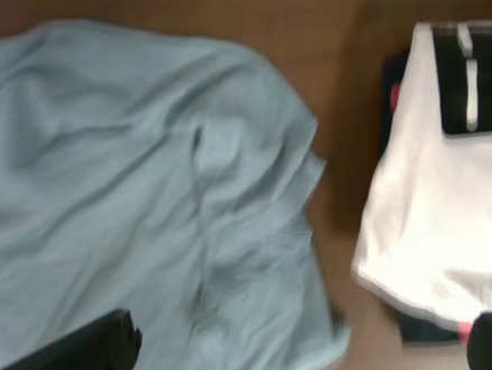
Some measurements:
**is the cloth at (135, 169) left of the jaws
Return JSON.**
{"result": true}

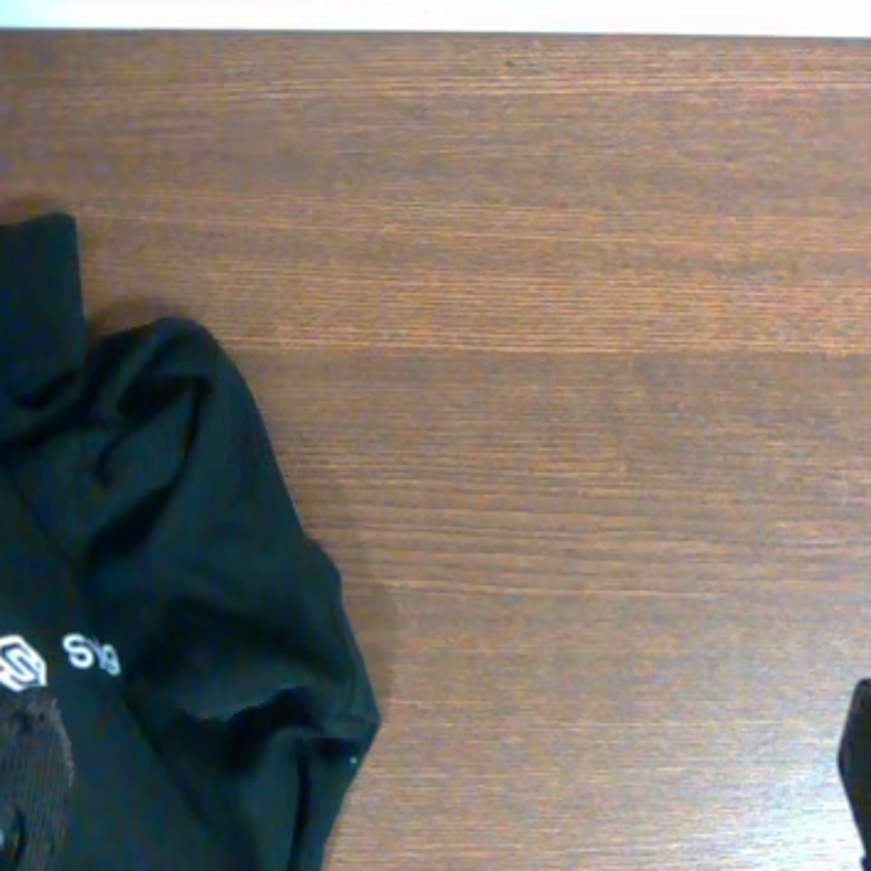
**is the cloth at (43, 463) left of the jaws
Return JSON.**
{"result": true}

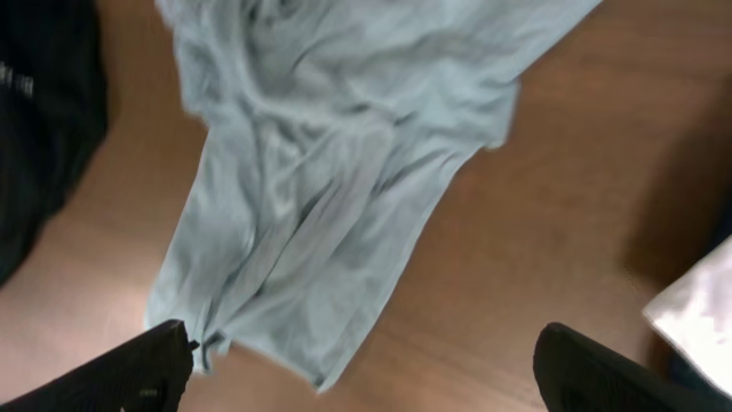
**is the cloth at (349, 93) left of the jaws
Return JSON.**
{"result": true}

